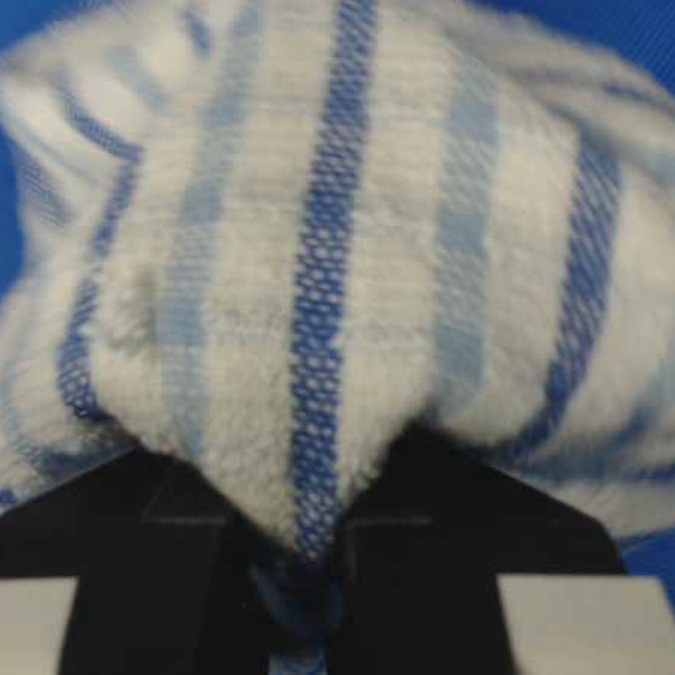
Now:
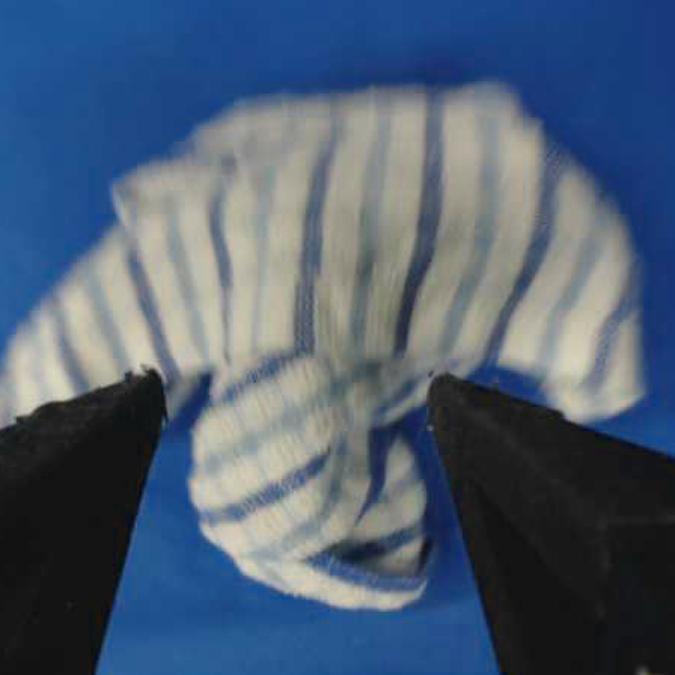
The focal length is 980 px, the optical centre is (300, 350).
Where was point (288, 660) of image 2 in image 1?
out of view
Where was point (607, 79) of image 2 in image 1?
out of view
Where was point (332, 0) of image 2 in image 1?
out of view
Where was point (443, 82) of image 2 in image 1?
out of view
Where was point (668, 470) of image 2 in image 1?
on the gripper
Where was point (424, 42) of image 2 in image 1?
out of view
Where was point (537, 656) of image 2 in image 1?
on the gripper
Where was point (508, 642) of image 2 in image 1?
on the gripper
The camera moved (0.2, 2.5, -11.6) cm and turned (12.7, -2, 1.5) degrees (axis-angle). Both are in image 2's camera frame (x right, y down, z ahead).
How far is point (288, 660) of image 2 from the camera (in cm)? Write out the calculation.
In image 1: out of view, so can't triangulate
Depth ≈ 28.9 cm
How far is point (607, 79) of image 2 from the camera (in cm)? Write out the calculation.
In image 1: out of view, so can't triangulate
Depth ≈ 30.7 cm
